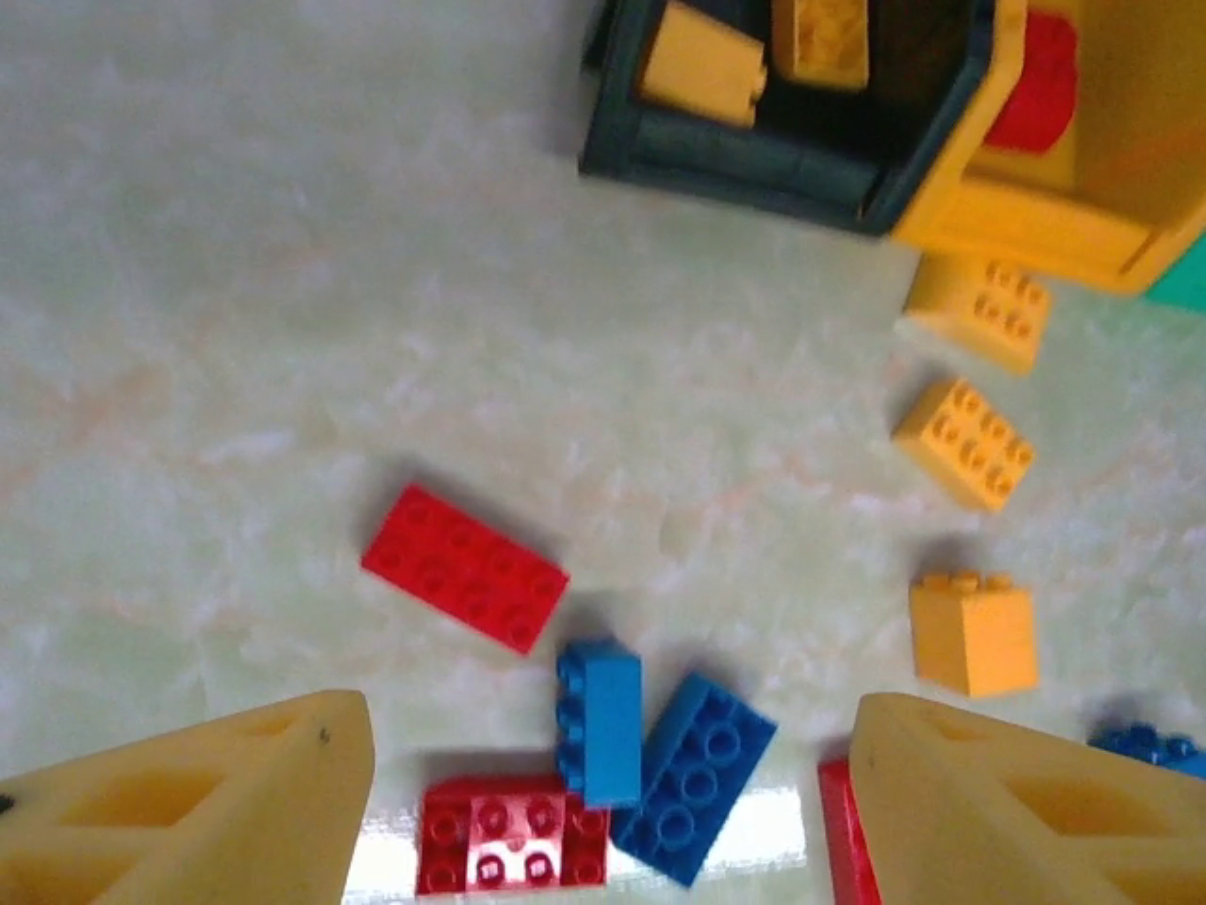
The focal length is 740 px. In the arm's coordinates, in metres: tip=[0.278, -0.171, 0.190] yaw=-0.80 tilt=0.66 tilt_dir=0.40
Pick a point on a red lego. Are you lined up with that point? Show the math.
Red lego: at (434, 551)
Where the gripper would land, going straight down: (485, 586)
Gap right in the picture ≈ -0.016 m
Gap up in the picture ≈ 0.011 m
Picture right, in the arm's axes = (cos(yaw), sin(yaw)) = (cos(-0.80), sin(-0.80)) = (0.697, -0.717)
Picture up, in the arm's axes = (-sin(yaw), cos(yaw)) = (0.717, 0.697)
Move = gap right × picture right + gap up × picture up = -0.016 × (0.697, -0.717) + 0.011 × (0.717, 0.697) = (-0.003, 0.019) m
New position = tip + move = (0.278, -0.171) + (-0.003, 0.019) = (0.275, -0.152) m
Distance to move = √((-0.003)² + 0.019²) = 0.019 m
Lined up (within 0.02 m)? 0.019 < 0.02, so yes
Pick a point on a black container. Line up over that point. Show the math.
Black container: at (835, 159)
Where the gripper would land, going straight down: (485, 586)
Gap right in the picture ≈ 0.114 m
Gap up in the picture ≈ 0.149 m
Picture right, in the arm's axes = (cos(yaw), sin(yaw)) = (cos(-0.80), sin(-0.80)) = (0.697, -0.717)
Picture up, in the arm's axes = (-sin(yaw), cos(yaw)) = (0.717, 0.697)
Move = gap right × picture right + gap up × picture up = 0.114 × (0.697, -0.717) + 0.149 × (0.717, 0.697) = (0.186, 0.022) m
New position = tip + move = (0.278, -0.171) + (0.186, 0.022) = (0.464, -0.149) m
Distance to move = √(0.186² + 0.022²) = 0.187 m
Lined up already (within 0.02 m)? 0.187 ≥ 0.02, so no
